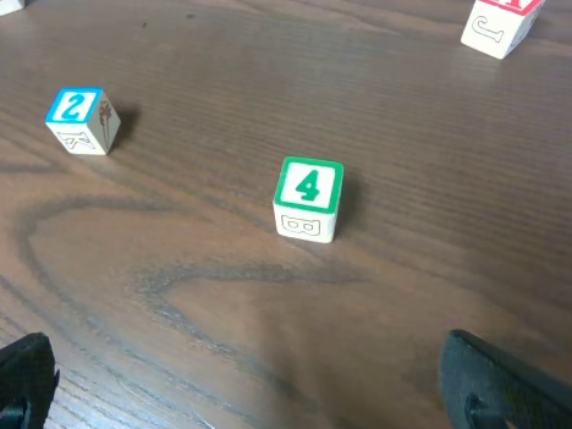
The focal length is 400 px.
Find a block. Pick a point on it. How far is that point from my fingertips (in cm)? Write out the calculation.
Where the fingertips would meet: pixel (239, 364), depth: about 9.5 cm
Block: pixel (308, 191), depth: about 18.8 cm
Forward = object depth - fingertip depth = 18.8 - 9.5 = 9.3 cm
Right of the fingertips: about 3.2 cm
Down from the fingertips: about -4.8 cm
Total distance = sqrt(forward^2 + right^2 + down^2) = sqrt(9.3^2 + 3.2^2 + (-4.8)^2) = 10.9 cm
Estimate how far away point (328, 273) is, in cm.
19.8
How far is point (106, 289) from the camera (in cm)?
21.2
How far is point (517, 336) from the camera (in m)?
0.171
